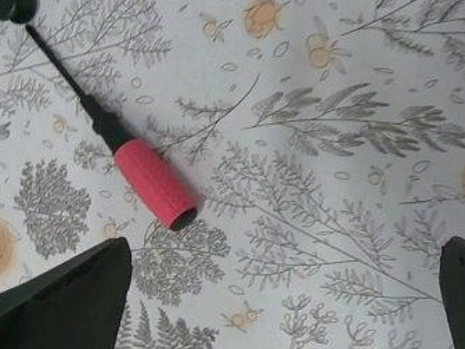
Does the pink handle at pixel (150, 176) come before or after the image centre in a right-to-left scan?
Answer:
after
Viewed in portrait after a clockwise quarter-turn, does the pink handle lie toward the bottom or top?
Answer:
top
